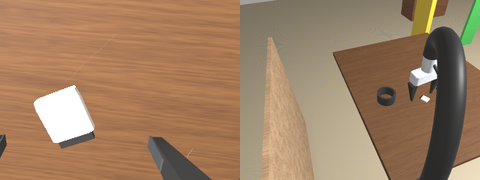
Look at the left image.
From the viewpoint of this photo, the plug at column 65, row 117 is 0.140 meters away.
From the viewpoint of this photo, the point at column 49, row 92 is 0.142 meters away.
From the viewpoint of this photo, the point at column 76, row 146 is 0.163 meters away.
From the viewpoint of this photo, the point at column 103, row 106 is 0.153 meters away.
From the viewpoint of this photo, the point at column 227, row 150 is 0.182 meters away.
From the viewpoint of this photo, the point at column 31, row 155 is 0.161 meters away.
